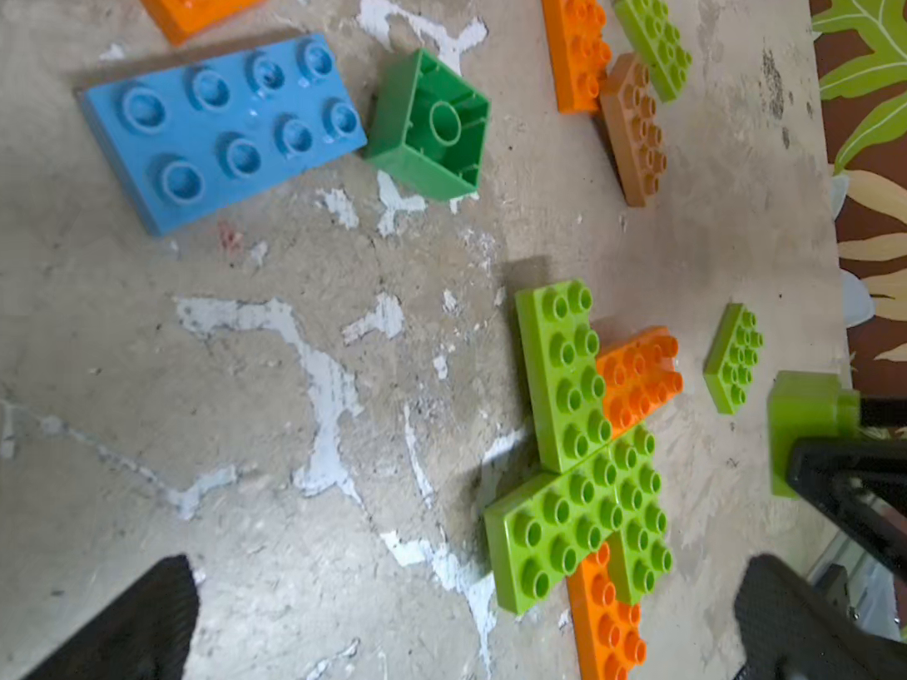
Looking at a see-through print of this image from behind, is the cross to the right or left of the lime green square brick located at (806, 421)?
Right.
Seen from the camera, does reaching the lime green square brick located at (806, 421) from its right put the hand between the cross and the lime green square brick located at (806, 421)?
No.
